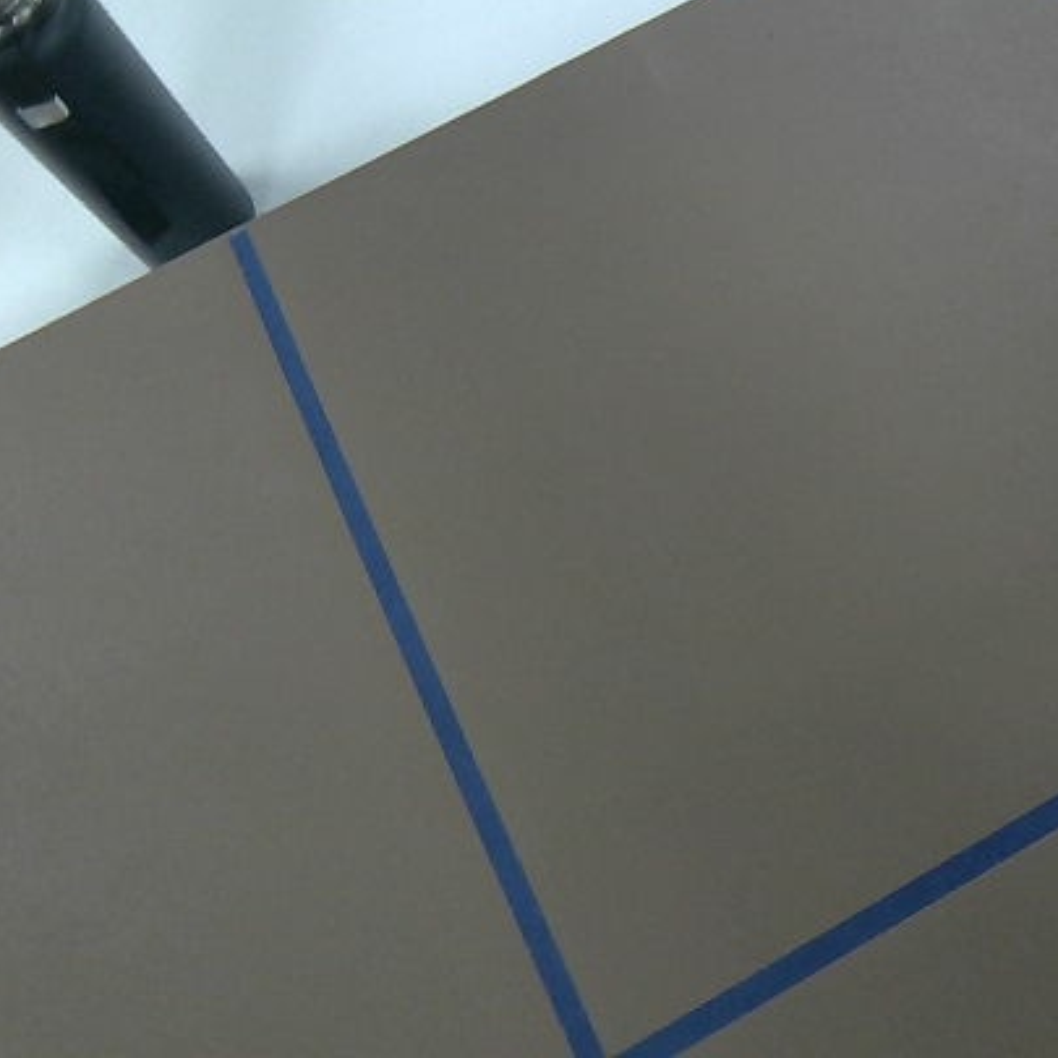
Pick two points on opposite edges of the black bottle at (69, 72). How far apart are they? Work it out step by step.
Real size ≈ 6.7 cm
Endpoints: (11, 130), (115, 27)
Size in pixels = √((115 − 11)² + (130 − 27)²) = 146 px
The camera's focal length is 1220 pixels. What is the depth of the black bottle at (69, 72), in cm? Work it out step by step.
Depth = focal length × real size ÷ size in pixels = 1220 × 6.7 ÷ 146 = 56.0 cm
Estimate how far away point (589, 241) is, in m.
0.550
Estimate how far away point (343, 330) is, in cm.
54.6
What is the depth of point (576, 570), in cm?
49.3
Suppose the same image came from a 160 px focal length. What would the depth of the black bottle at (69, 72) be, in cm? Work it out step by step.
Depth = focal length × real size ÷ size in pixels = 160 × 6.7 ÷ 146 = 7.3 cm
